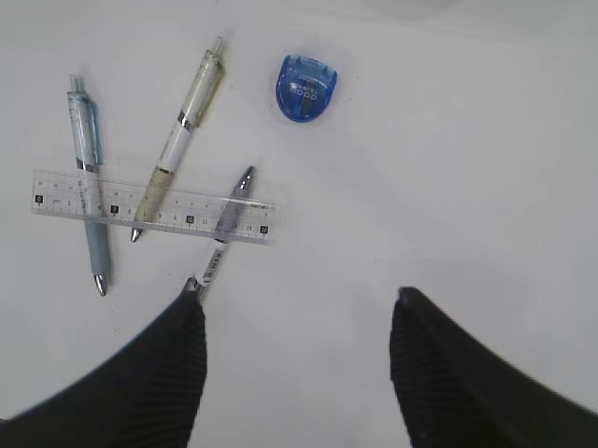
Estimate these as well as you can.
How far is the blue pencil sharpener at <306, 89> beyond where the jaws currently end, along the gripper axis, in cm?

19.5

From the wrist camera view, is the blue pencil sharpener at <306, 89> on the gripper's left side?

No.

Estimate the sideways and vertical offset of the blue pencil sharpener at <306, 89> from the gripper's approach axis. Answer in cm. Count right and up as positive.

[1.0, 2.1]

